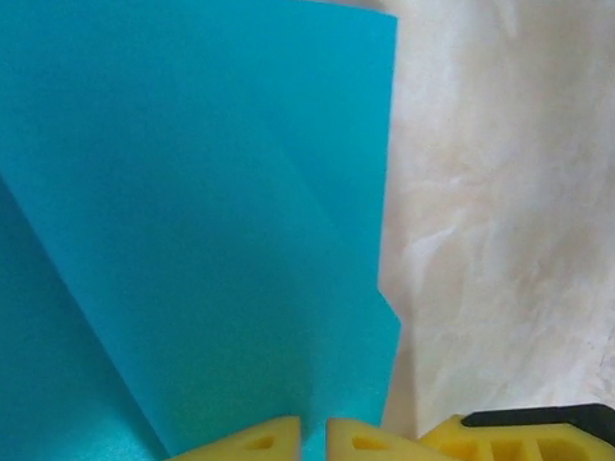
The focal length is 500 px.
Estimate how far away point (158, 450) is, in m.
0.08
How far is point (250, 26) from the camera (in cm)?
7.1
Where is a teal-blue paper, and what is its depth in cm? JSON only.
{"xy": [276, 289], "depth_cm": 8.6}
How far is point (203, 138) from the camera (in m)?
0.07
